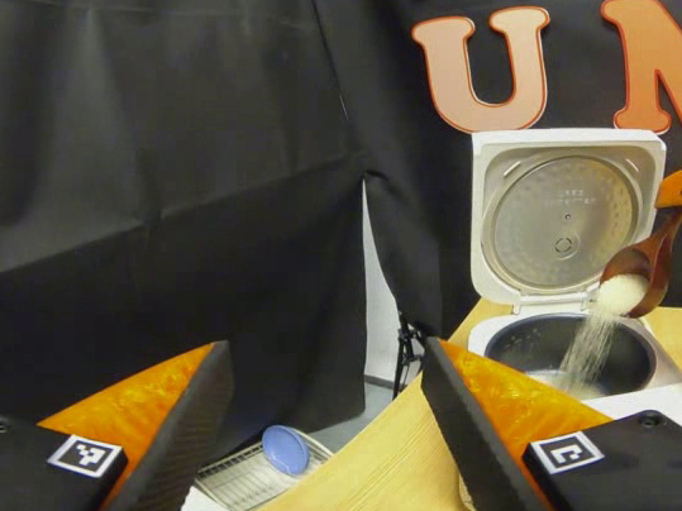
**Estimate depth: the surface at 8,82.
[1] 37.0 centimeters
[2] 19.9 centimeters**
1

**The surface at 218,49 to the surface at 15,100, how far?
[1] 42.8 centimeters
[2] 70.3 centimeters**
1

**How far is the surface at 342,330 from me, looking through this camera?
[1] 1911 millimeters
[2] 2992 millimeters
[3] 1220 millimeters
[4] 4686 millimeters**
3

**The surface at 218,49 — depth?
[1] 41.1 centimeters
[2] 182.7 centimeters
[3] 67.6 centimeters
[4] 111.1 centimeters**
3

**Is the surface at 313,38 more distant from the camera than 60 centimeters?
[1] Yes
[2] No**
1

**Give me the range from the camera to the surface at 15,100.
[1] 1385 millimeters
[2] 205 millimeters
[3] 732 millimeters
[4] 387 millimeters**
4

